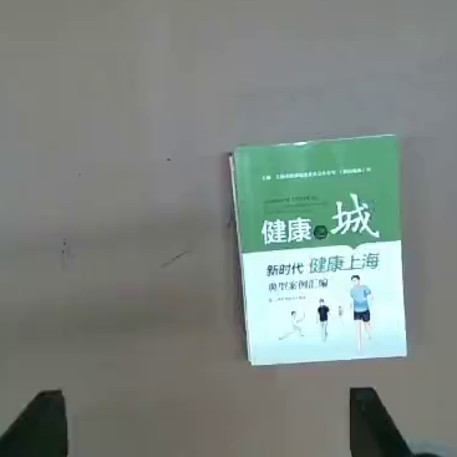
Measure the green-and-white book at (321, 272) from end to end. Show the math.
Actual span ≈ 24.2 cm
Endpoints: (313, 140), (327, 361)
Span in the image = √((327 - 313)² + (361 - 140)²) = 221 px
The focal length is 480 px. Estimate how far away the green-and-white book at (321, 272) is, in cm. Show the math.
Distance from the camera = focal length · actual span / span in the image = 480 · 24.2 / 221 = 52.6 cm
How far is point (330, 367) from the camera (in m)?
0.573
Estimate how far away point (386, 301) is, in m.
0.525
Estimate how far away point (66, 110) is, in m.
0.545
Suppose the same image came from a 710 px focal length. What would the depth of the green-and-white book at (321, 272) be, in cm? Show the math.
Distance from the camera = focal length · actual span / span in the image = 710 · 24.2 / 221 = 77.7 cm
